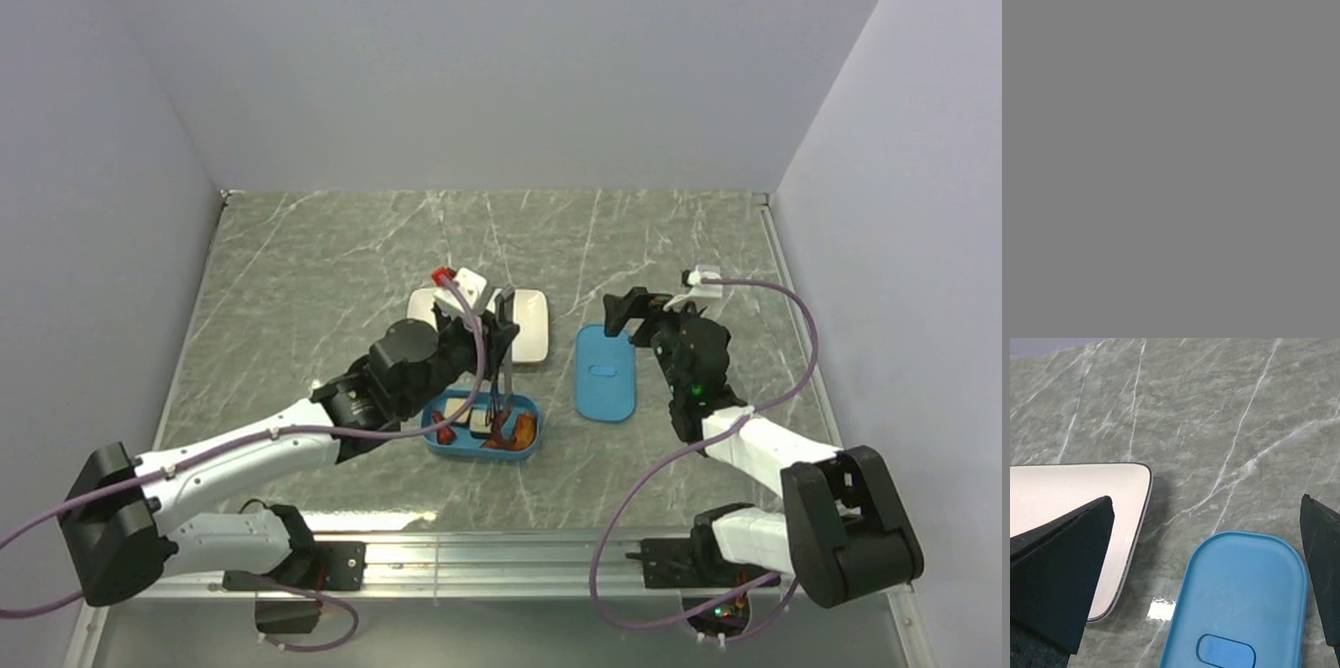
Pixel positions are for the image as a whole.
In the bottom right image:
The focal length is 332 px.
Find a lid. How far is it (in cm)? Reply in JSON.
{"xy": [1236, 601], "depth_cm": 26.2}
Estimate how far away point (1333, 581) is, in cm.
10.5
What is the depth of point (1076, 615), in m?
0.111
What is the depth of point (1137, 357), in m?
0.507
